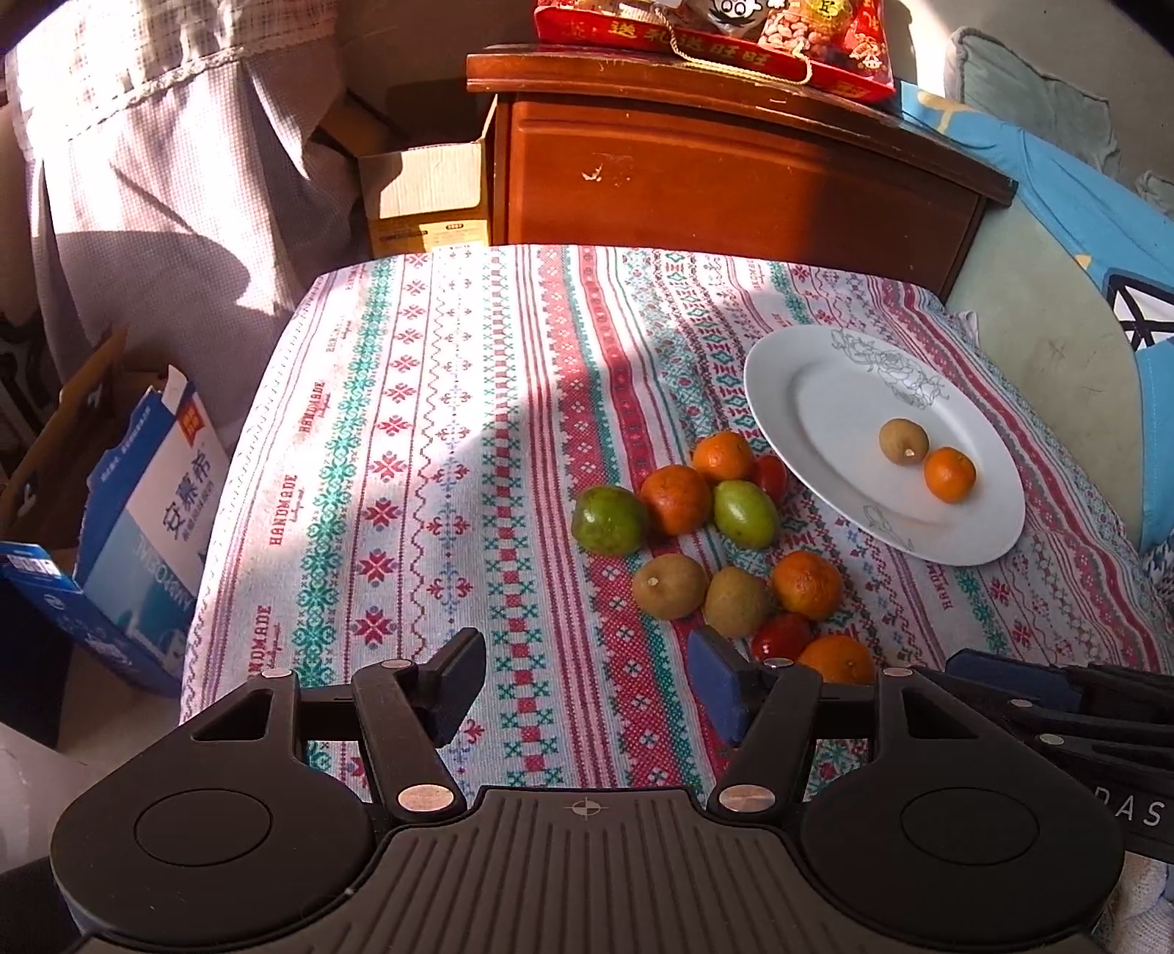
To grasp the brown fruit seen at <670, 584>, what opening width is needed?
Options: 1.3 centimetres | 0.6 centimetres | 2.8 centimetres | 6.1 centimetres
2.8 centimetres
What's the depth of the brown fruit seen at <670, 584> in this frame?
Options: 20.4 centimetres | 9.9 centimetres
20.4 centimetres
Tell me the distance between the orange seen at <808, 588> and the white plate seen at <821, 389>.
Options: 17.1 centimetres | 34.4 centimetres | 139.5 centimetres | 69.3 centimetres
17.1 centimetres
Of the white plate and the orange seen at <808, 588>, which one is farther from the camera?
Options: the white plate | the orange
the white plate
